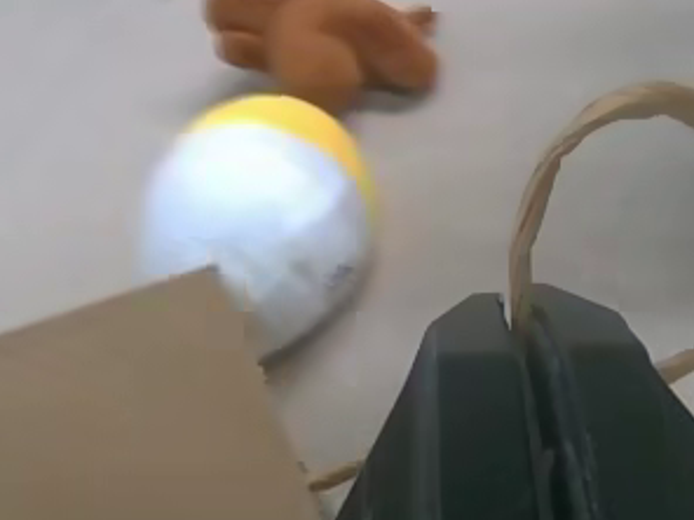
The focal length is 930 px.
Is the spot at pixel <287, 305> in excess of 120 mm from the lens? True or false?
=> True
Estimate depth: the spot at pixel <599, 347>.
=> About 76 mm
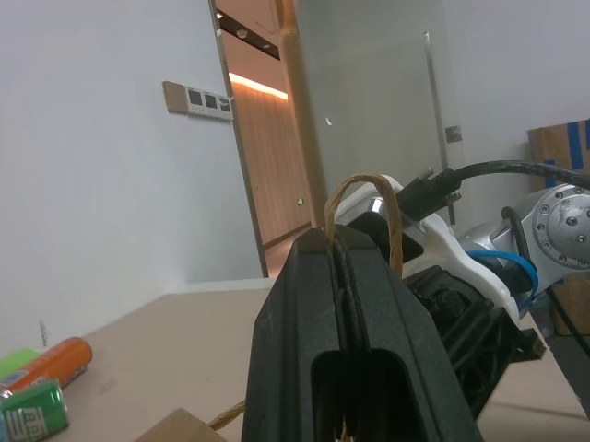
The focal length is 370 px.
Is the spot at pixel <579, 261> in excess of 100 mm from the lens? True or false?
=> True
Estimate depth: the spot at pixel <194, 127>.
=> About 1078 mm
